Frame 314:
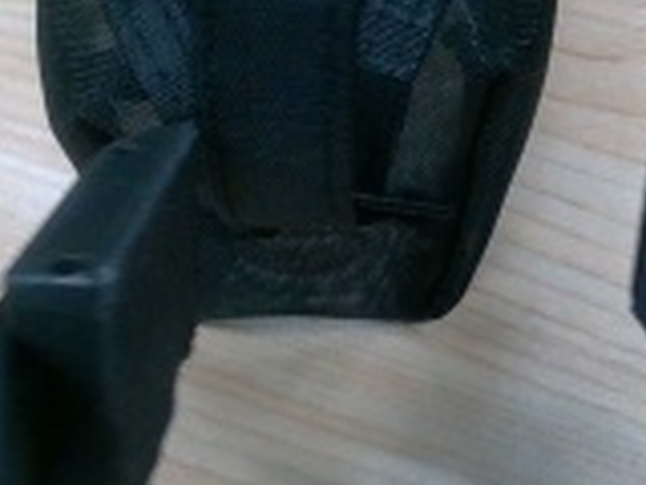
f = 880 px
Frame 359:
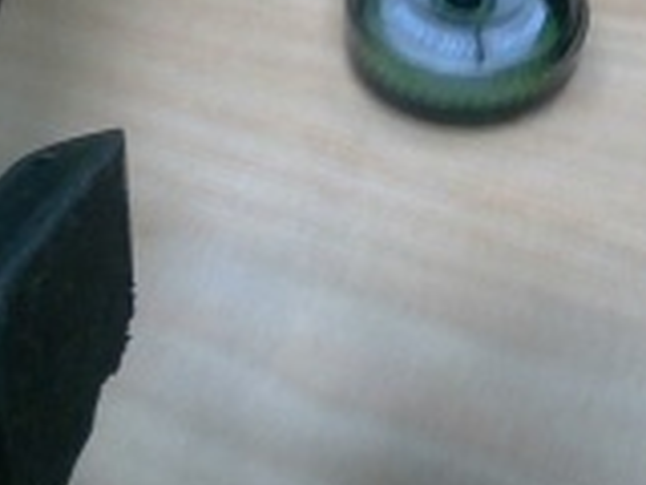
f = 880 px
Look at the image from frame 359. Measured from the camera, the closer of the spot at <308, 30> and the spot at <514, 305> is the spot at <514, 305>.
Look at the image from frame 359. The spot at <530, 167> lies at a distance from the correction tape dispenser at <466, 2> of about 35 millimetres.
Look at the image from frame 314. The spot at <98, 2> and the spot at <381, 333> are 82 millimetres apart.
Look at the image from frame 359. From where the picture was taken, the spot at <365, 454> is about 139 millimetres away.
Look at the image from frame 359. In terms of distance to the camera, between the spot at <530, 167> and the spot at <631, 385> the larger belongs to the spot at <530, 167>.
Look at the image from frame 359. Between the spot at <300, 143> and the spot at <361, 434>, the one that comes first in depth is the spot at <361, 434>.
